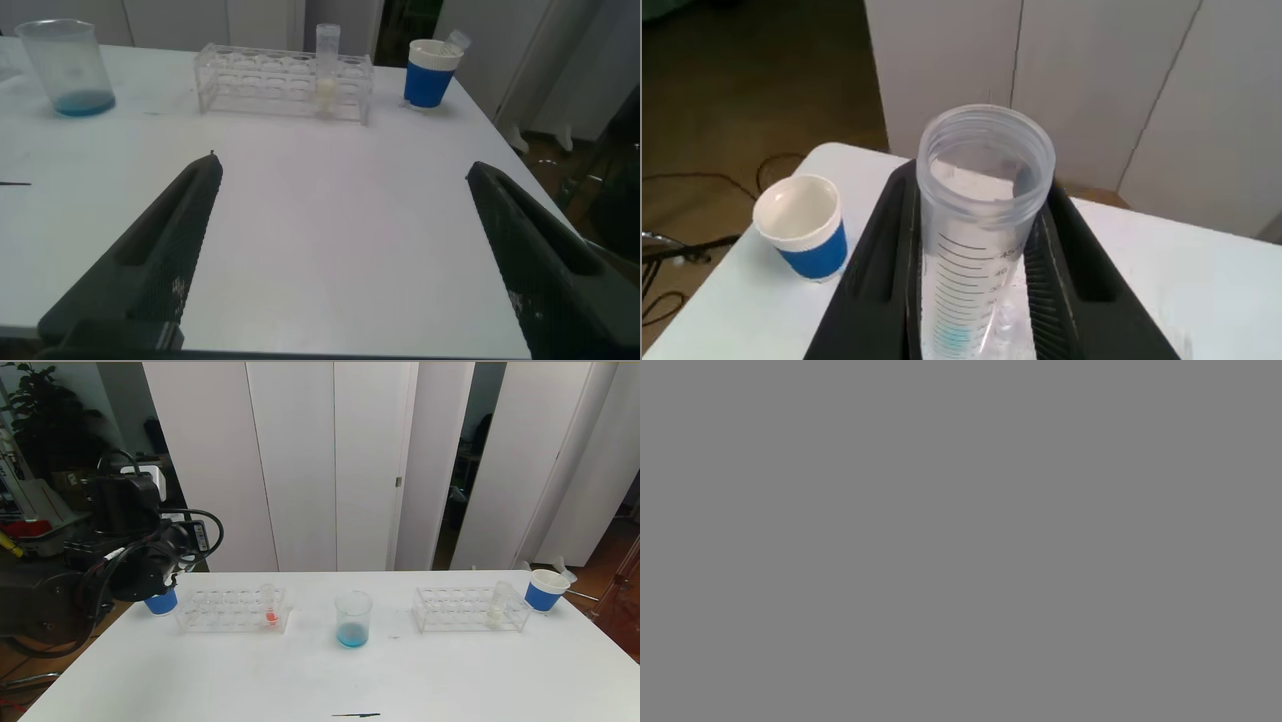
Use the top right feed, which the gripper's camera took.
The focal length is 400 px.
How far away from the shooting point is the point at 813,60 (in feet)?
7.030

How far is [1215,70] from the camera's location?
3.083 ft

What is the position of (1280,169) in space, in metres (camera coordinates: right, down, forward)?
(0.674, -0.023, 0.897)

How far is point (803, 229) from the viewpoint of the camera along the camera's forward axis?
35.6 cm

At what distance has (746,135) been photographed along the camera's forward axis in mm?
1739

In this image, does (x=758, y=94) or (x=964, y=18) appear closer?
(x=964, y=18)

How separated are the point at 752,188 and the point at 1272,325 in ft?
5.276

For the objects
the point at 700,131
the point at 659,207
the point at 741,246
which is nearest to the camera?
the point at 741,246

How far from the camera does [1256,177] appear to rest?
0.945 m

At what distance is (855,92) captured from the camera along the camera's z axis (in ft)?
6.403

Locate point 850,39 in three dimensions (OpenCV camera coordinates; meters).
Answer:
(-0.654, -0.827, 2.298)

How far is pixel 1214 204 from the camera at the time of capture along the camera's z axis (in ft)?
3.476

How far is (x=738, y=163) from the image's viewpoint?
162.1cm

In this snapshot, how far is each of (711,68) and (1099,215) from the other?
2360 mm

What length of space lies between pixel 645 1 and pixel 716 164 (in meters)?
1.600

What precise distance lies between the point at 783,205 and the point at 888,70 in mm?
804

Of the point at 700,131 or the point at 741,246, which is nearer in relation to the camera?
the point at 741,246

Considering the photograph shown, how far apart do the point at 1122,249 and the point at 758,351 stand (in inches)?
14.74

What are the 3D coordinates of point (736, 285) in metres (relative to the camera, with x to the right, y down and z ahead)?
(-0.235, 0.110, 0.392)

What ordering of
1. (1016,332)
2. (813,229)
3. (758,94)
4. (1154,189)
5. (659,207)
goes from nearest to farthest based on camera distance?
1. (1016,332)
2. (813,229)
3. (1154,189)
4. (659,207)
5. (758,94)

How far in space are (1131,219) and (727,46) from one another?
8.280ft

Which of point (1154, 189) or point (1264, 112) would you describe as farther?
point (1154, 189)

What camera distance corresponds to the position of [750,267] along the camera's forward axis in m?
0.407
